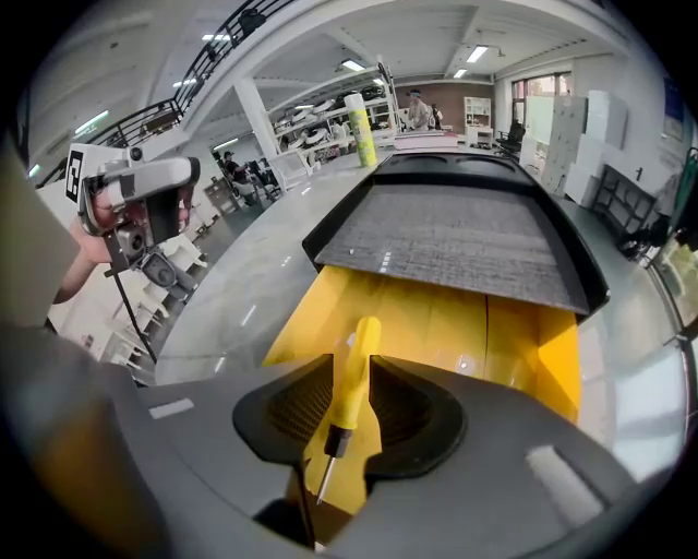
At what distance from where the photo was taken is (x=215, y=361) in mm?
159

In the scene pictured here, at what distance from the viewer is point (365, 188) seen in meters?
0.183

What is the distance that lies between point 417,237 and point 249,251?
336mm

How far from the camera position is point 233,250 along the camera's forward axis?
1.141 feet

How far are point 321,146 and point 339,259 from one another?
9.500 feet

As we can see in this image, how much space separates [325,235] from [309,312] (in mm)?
67

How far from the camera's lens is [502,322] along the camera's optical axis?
105 millimetres

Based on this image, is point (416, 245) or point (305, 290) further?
point (305, 290)

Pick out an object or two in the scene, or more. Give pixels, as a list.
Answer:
- drawer (436,323)
- yellow-handled screwdriver (351,360)

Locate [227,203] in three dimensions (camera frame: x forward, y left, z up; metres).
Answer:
(4.594, 4.280, 2.464)

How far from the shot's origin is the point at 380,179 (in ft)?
0.621

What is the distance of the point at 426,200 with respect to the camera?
148 mm

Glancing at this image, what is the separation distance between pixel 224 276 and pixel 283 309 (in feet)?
0.662

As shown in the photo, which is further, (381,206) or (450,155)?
(450,155)

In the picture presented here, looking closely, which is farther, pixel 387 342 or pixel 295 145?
pixel 295 145

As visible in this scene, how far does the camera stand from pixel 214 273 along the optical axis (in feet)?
1.008

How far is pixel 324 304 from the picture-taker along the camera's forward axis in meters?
0.146

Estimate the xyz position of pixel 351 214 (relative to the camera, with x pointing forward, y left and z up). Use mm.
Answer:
(161, 0, 62)
